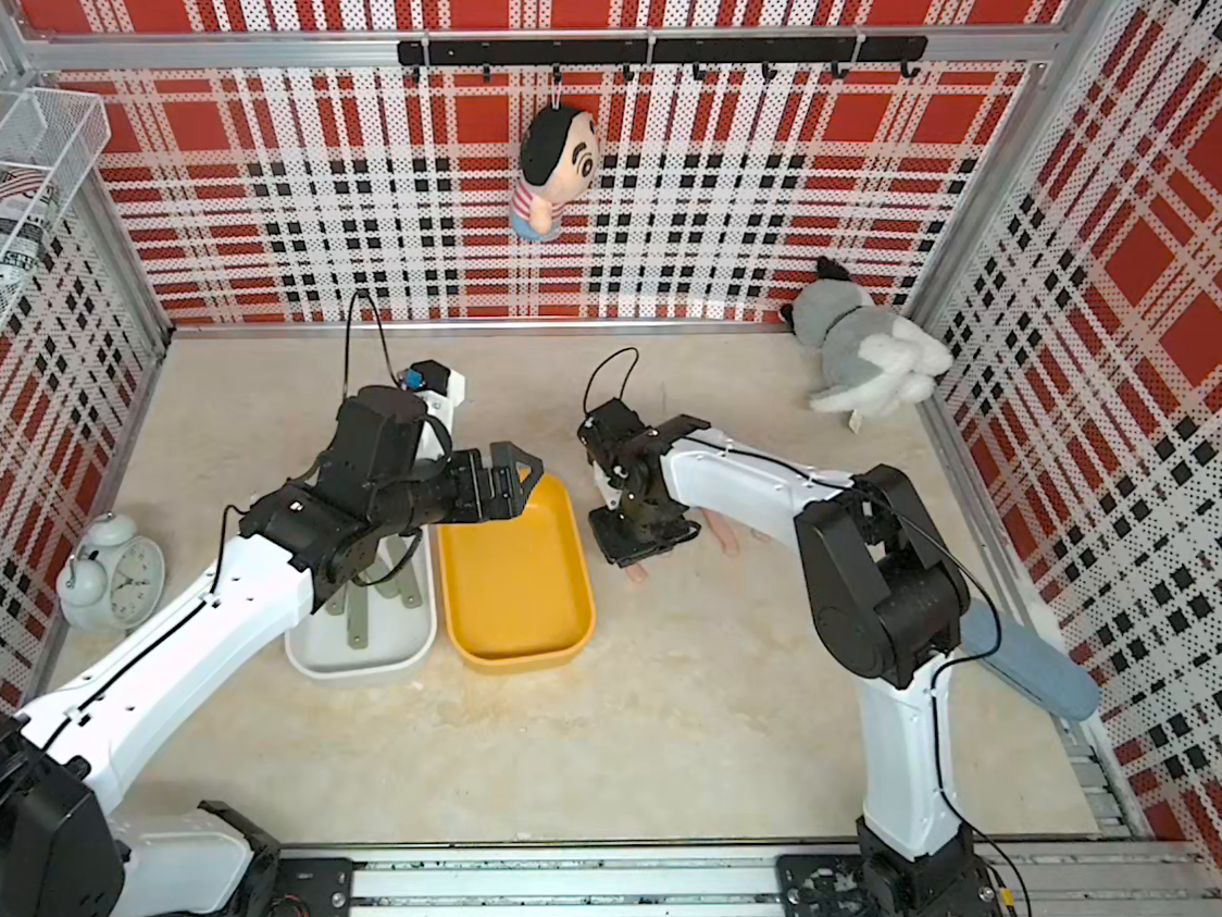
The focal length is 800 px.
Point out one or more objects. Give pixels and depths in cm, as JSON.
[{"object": "grey white plush toy", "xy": [876, 361], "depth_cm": 104.1}]
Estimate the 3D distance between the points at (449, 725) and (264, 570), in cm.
41.5
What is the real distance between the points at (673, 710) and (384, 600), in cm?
35.2
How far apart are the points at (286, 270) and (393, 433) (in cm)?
69.2
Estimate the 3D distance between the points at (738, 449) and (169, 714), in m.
0.473
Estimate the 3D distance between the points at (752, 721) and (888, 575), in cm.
36.6
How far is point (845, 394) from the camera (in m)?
1.057
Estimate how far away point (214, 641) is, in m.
0.487
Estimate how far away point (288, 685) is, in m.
0.882
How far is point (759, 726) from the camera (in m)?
0.858
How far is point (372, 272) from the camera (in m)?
1.220
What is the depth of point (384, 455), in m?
0.607
